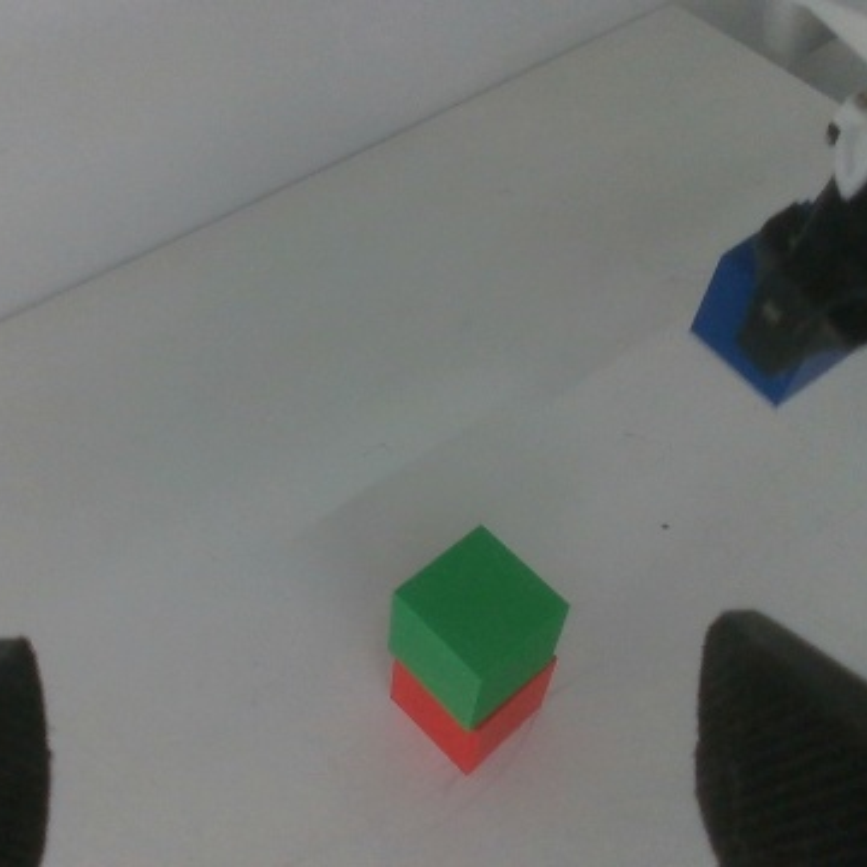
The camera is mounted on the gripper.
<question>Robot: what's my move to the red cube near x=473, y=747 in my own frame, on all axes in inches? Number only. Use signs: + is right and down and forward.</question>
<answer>1.9, 8.7, 10.8</answer>
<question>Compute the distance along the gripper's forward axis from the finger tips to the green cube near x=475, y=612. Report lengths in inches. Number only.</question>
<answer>9.8</answer>
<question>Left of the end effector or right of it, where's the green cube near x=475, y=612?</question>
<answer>right</answer>
